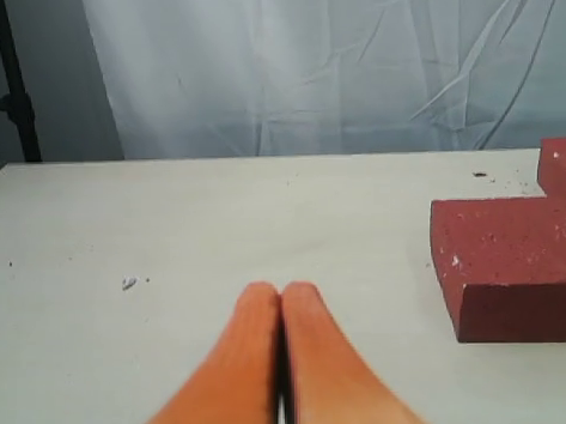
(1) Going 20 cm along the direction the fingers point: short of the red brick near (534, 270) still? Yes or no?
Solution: Yes
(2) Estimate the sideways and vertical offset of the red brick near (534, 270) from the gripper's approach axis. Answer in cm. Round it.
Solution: It's 17 cm to the right and 13 cm down.
